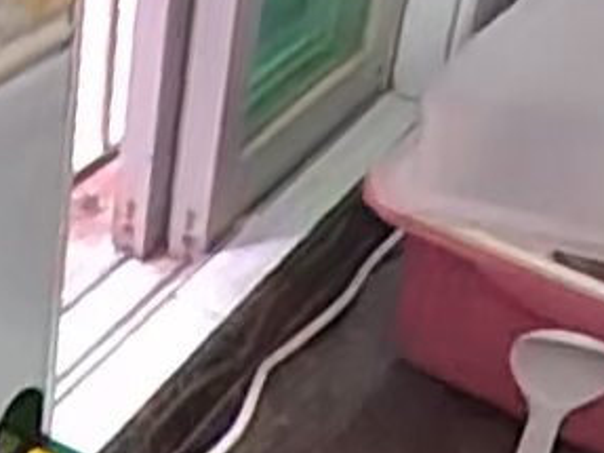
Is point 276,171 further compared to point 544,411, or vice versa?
point 276,171

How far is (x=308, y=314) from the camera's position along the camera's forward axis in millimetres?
1205

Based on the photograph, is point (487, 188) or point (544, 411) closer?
point (544, 411)

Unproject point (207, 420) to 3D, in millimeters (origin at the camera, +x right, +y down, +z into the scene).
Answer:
(-73, 147, 1076)

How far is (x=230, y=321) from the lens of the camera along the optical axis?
1128 millimetres

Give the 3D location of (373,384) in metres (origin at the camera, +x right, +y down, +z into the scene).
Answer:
(0.059, 0.133, 1.207)

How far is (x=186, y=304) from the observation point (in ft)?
3.920

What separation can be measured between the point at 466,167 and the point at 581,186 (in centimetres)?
9.2

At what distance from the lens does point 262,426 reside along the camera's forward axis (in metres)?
1.098

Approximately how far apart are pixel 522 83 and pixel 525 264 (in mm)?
155

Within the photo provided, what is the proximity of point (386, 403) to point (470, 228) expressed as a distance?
20.0 cm

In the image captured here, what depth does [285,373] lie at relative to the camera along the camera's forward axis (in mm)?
1166

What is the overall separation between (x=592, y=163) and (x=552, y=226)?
11.9 centimetres

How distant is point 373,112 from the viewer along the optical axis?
1640 mm

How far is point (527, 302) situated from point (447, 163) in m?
0.153

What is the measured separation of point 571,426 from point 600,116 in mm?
242

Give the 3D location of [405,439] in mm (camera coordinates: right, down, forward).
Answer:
(80, 166, 1126)

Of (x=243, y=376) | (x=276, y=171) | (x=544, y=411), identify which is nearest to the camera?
(x=544, y=411)

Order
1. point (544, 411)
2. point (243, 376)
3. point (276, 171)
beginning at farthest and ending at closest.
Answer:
1. point (276, 171)
2. point (243, 376)
3. point (544, 411)

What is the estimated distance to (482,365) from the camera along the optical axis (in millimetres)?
1129

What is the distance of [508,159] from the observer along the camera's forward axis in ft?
3.795

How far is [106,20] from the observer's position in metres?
1.328
